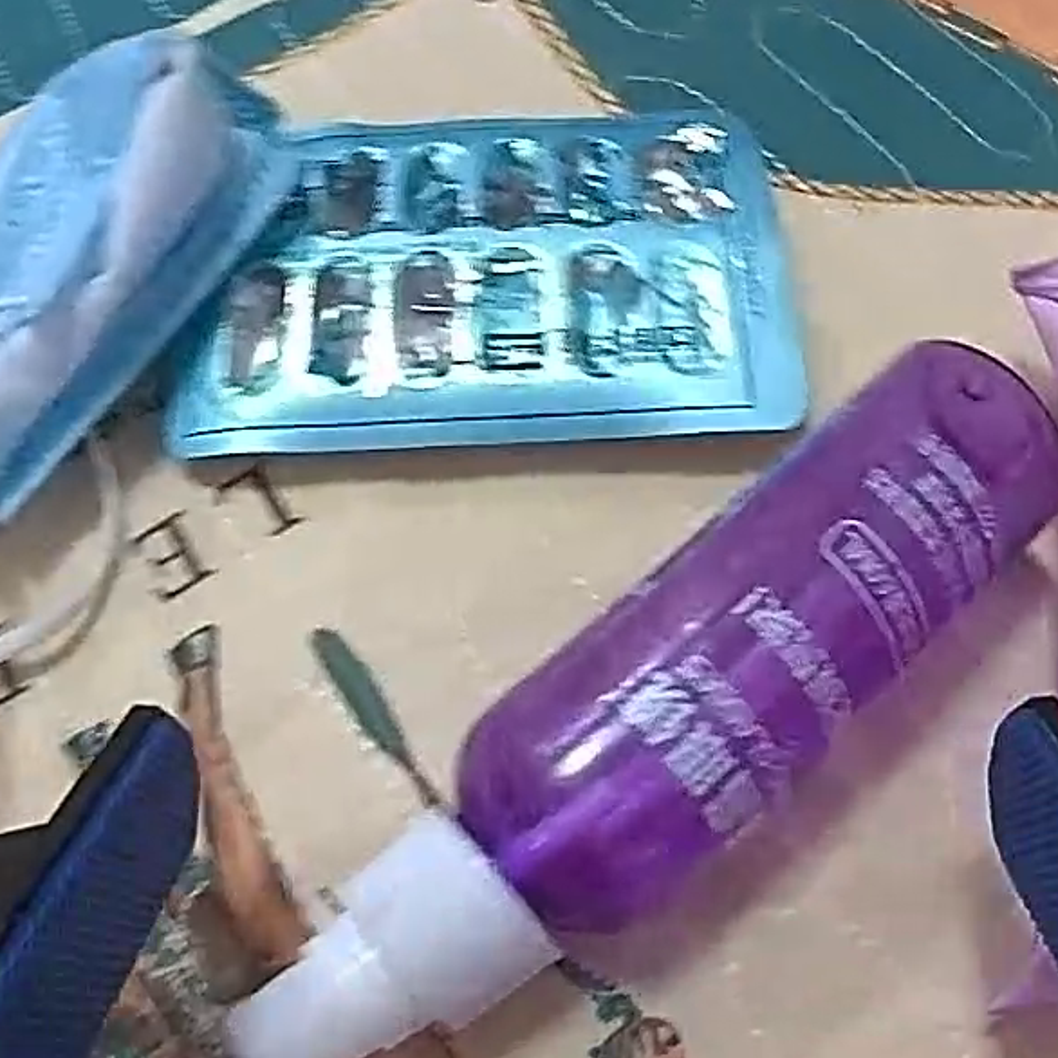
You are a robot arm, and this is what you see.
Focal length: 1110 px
A list of the two items meant to run from right to left was accidentally written left to right. Which item heads that mistaken list, the purple spray bottle at (672, 724) or the blue face mask at (130, 186)? -> the blue face mask
Panning a tight window horizontally from the teal blister pack at (472, 277) toward the purple spray bottle at (672, 724): is that a pan to the left or right? -> right
When the wrist drifts right in the image from above the teal blister pack at (472, 277), is it going away from or toward the blue face mask at (130, 186)? -> away from
With fake shallow focus locked on the nearest part of the scene, which of the teal blister pack at (472, 277) or the purple spray bottle at (672, 724) would look crisper? -> the purple spray bottle
